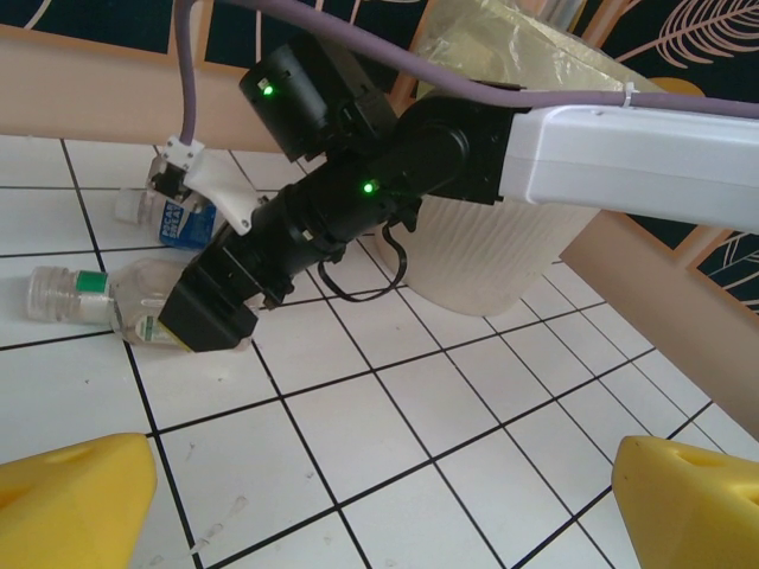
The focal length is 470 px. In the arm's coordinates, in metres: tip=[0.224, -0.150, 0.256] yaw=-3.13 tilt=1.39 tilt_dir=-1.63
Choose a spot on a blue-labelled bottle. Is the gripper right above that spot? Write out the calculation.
Blue-labelled bottle: at (179, 221)
Where the gripper would land: below the image
Offset right in the image ≈ -0.124 m
Offset up in the image ≈ 0.330 m
Image right, in the arm's axes = (cos(yaw), sin(yaw)) = (cos(-3.13), sin(-3.13)) = (-1.000, -0.012)
Image up, in the arm's axes = (-sin(yaw), cos(yaw)) = (0.012, -1.000)
Move = offset right · image right + offset up · image up = -0.124 · (-1.000, -0.012) + 0.330 · (0.012, -1.000) = (0.128, -0.329) m
Target = tip + move = (0.224, -0.150) + (0.128, -0.329) = (0.352, -0.479) m
Length of the move = √(0.128² + (-0.329)²) = 0.353 m
Lined up (within 0.02 m)? 0.353 ≥ 0.02, so no
